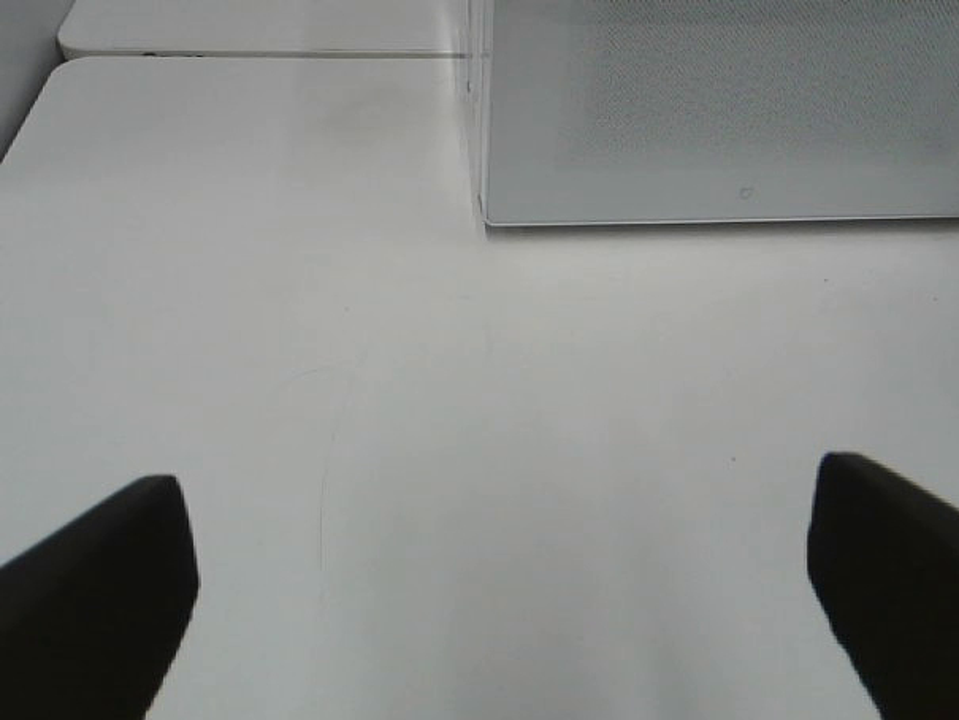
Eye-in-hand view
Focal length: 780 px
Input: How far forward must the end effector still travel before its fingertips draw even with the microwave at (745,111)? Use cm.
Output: 39.4cm ahead.
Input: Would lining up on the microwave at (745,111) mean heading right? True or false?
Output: true
